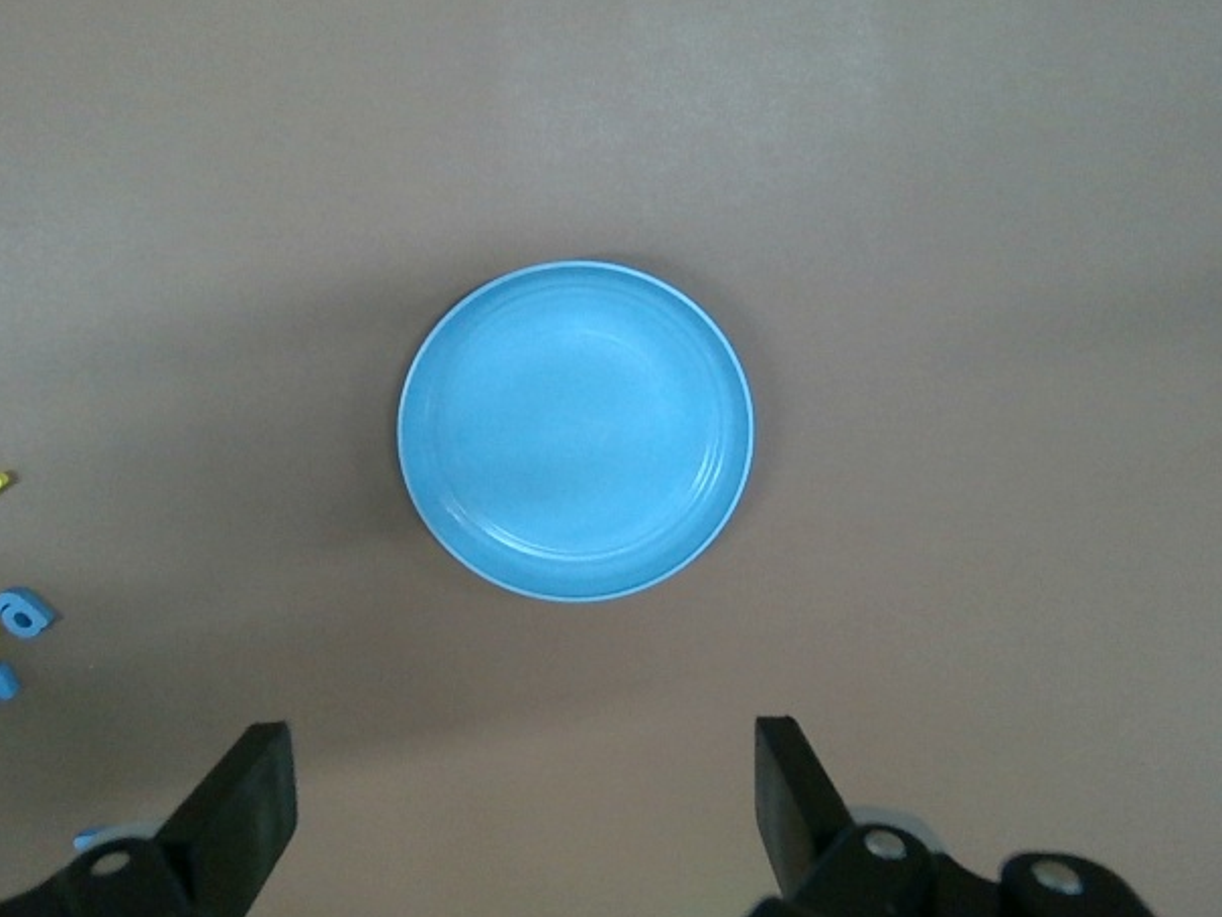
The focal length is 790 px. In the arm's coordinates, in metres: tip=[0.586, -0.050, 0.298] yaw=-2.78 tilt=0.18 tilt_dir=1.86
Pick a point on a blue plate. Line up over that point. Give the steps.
Blue plate: at (577, 411)
Where the gripper would land: (560, 399)
Offset right in the image ≈ 0.010 m
Offset up in the image ≈ -0.008 m
Image right, in the arm's axes = (cos(yaw), sin(yaw)) = (cos(-2.78), sin(-2.78)) = (-0.935, -0.354)
Image up, in the arm's axes = (-sin(yaw), cos(yaw)) = (0.354, -0.935)
Move = offset right × image right + offset up × image up = 0.010 × (-0.935, -0.354) + (-0.008) × (0.354, -0.935) = (-0.012, 0.004) m
Target = tip + move = (0.586, -0.050) + (-0.012, 0.004) = (0.574, -0.046) m
Length of the move = √((-0.012)² + 0.004²) = 0.013 m
Lined up already (within 0.02 m)? 0.013 < 0.02, so yes
